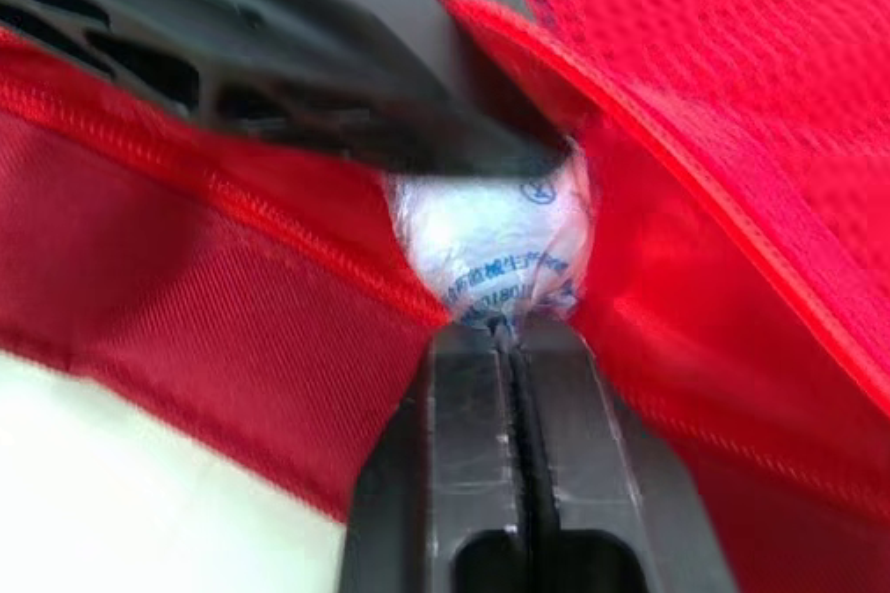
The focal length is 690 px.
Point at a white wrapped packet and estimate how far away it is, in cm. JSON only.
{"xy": [495, 245], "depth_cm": 9.1}
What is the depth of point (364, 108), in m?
0.079
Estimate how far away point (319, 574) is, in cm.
10.0
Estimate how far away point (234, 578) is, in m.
0.100
